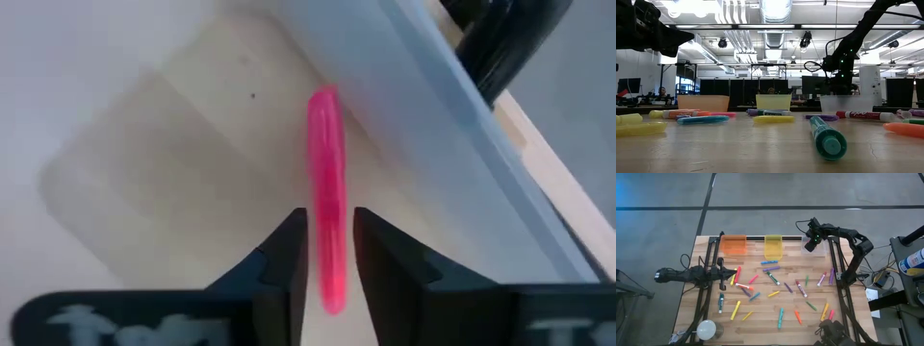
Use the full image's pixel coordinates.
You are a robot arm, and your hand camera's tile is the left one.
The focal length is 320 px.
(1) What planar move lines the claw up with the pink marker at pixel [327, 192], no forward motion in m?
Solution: 0.002m to the left and 0.005m up, then it's aligned.
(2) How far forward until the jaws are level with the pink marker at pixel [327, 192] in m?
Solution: Roughly 0.015m ahead of the tips.
